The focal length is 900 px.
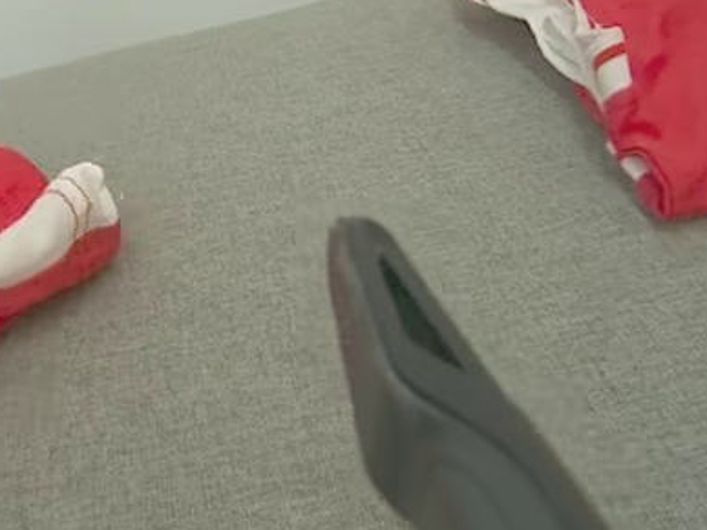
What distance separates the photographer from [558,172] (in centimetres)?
29.9

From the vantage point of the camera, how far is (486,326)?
25.0cm

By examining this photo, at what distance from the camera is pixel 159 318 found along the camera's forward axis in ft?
0.85

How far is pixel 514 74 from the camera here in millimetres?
355

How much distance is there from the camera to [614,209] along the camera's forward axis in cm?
28.4

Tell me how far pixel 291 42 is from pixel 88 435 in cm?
23.7

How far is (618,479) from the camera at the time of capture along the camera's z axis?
0.706 ft

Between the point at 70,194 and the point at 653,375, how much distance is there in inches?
6.30

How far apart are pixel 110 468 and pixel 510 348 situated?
0.344ft

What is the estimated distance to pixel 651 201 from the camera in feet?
0.90

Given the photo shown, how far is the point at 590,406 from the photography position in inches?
9.06

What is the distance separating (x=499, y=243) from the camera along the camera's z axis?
0.898 ft

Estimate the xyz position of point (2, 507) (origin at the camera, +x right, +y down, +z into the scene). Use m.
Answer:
(-0.085, 0.059, 0.215)

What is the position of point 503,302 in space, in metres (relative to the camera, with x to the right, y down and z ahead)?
(0.039, 0.009, 0.256)

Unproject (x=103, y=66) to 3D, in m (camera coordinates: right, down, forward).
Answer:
(-0.120, -0.095, 0.418)

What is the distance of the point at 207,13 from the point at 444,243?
1.289ft
